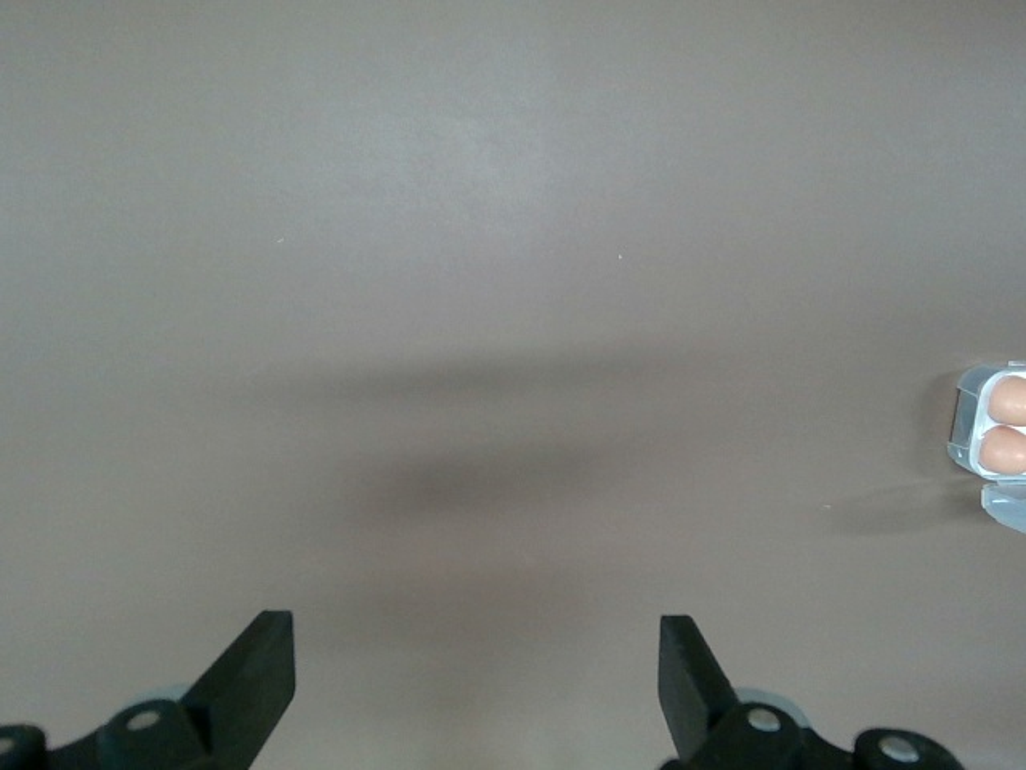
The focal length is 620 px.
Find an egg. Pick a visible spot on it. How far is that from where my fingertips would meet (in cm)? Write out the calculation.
Where the fingertips would meet: at (479, 627), depth ≈ 16.4 cm
Egg: at (1002, 448), depth ≈ 53.3 cm
Ahead = object depth − fingertip depth = 53.3 − 16.4 = 36.9 cm
Right of the fingertips ≈ 43.0 cm
Down from the fingertips ≈ -1.3 cm
Distance = √(ahead² + right² + down²) = √(36.9² + 43.0² + (-1.3)²) = 56.7 cm
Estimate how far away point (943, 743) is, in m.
0.649
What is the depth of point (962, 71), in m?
0.503
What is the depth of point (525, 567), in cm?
57.4
